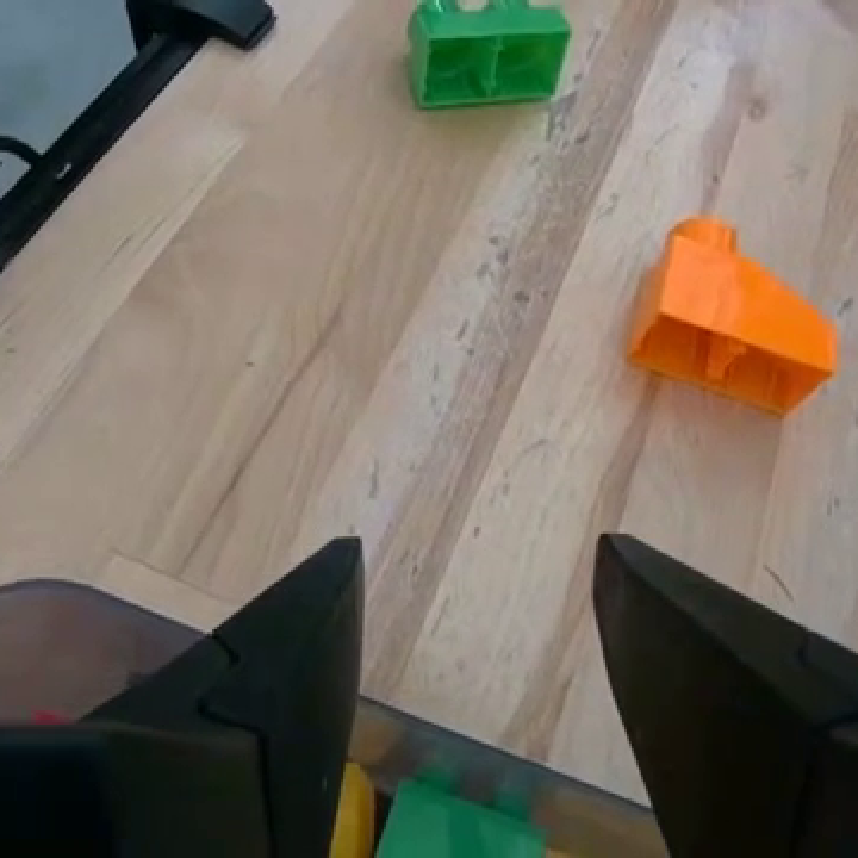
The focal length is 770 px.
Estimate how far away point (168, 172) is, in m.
0.302
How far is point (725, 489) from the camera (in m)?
0.267
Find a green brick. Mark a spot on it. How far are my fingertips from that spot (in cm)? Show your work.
Where the fingertips would meet: pixel (477, 564), depth ~ 10.9 cm
Green brick: pixel (485, 51), depth ~ 32.0 cm
Ahead = object depth - fingertip depth = 32.0 - 10.9 = 21.1 cm
Right of the fingertips ~ 2.4 cm
Down from the fingertips ~ -17.8 cm
Straight-line distance = sqrt(ahead**2 + right**2 + down**2) = sqrt(21.1**2 + 2.4**2 + (-17.8)**2) = 27.7 cm
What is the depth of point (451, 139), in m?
0.328
